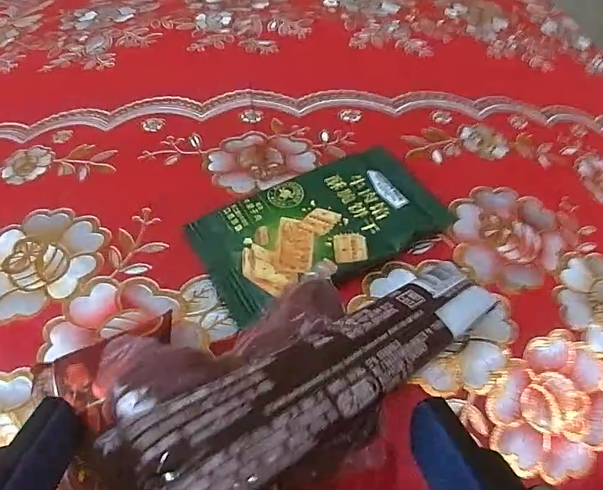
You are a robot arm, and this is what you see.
**Question:** How far off is the reddish packet @ (x=83, y=385) from whoever took this picture?
(A) 0.108 m
(B) 0.176 m
**Answer:** (A) 0.108 m

**Question:** How far into the scene is the green cracker packet @ (x=321, y=231), counting from the camera?
(A) 0.097 m
(B) 0.164 m
(C) 0.471 m
(D) 0.278 m
**Answer:** (B) 0.164 m

**Question:** Estimate the distance from the camera to the dark brown snack packet @ (x=248, y=406).
(A) 0.028 m
(B) 0.090 m
(C) 0.050 m
**Answer:** (B) 0.090 m

**Question:** Depth reading at point (x=419, y=93)?
(A) 0.244 m
(B) 0.170 m
(C) 0.118 m
(D) 0.082 m
**Answer:** (A) 0.244 m

**Question:** Along the viewing direction, how far away is point (x=324, y=297)?
(A) 0.059 m
(B) 0.123 m
**Answer:** (B) 0.123 m

